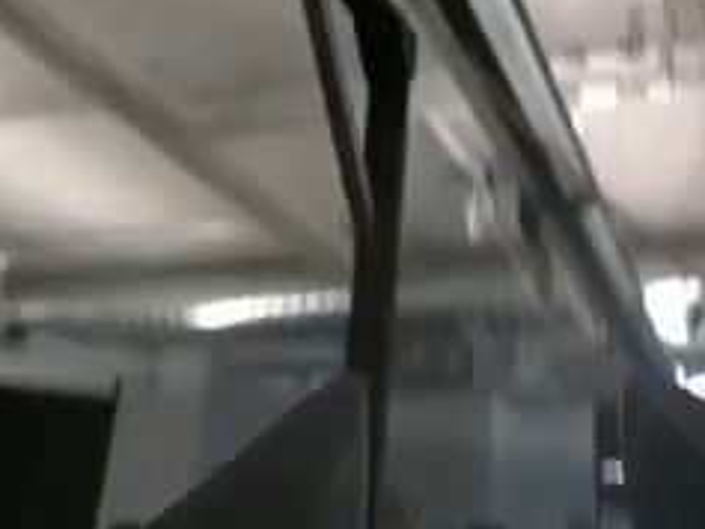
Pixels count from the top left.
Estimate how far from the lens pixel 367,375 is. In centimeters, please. I'd say 88.1 centimeters.
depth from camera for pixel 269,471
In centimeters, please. 8.1 centimeters, roughly.
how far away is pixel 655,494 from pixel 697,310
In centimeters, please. Around 569.6 centimeters.
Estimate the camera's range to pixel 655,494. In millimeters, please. I'd say 93 millimeters.
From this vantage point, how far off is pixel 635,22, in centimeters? 339.0 centimeters, roughly.
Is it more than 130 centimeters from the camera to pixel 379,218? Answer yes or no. No
